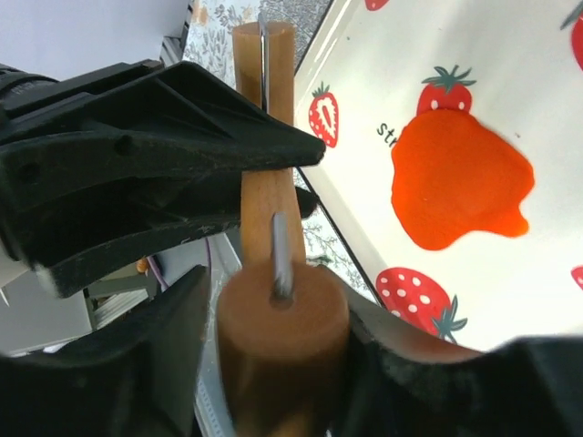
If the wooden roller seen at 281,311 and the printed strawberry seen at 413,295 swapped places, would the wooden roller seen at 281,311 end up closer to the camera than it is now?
No.
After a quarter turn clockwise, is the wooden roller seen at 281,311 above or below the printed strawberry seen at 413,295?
Above.
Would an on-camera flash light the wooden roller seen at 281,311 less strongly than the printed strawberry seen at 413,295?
No.
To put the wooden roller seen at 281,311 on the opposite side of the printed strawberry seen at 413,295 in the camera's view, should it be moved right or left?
Right.
